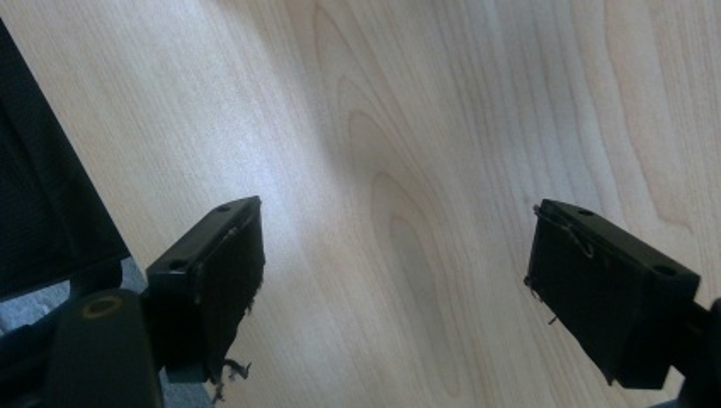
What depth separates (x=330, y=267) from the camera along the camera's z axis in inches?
7.06

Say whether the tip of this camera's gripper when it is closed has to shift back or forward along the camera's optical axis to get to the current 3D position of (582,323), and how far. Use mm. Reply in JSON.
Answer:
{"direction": "back", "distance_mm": 31}

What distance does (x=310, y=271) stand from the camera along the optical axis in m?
0.18

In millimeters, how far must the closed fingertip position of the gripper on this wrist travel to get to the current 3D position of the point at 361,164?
62

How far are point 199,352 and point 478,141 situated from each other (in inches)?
5.50

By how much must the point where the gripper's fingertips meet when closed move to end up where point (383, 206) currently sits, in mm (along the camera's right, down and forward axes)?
(2, -5, 61)

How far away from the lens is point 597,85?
0.16 metres

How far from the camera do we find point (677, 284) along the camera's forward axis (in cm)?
6.3

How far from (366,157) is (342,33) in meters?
0.05

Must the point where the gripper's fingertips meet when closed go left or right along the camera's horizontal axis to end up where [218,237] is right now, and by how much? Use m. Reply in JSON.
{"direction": "left", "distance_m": 0.038}

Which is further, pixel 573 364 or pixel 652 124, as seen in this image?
pixel 573 364

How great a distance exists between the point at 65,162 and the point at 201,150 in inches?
3.86

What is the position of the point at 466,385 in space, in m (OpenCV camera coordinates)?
(0.056, 0.096, 0.194)

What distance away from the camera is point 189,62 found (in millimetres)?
159

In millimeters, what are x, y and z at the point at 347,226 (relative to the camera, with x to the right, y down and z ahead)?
(-6, 11, 175)

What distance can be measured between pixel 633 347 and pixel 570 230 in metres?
0.03

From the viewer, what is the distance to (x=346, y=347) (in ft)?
0.62

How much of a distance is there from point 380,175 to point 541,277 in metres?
0.09

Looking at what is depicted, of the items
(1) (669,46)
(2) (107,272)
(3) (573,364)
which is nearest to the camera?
(1) (669,46)

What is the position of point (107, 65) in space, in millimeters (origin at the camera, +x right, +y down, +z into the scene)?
(-110, -60, 160)

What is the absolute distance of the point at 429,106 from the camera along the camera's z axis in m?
0.16

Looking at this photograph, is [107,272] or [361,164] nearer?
[361,164]

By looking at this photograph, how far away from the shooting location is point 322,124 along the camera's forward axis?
16.5 cm

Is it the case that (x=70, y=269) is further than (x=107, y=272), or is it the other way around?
(x=107, y=272)

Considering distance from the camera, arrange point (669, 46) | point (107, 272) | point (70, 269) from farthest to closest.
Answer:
point (107, 272) → point (70, 269) → point (669, 46)

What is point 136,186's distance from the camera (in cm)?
17.1

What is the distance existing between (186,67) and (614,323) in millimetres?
174
